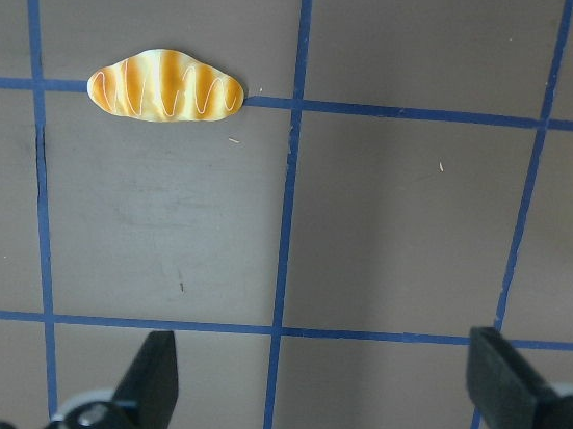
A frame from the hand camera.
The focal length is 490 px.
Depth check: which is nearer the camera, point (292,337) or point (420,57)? Point (420,57).
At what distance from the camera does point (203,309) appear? 51.0 cm.
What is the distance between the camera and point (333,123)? 46.3 cm.
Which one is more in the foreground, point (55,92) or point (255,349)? Point (55,92).
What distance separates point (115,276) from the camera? 49.8 cm.
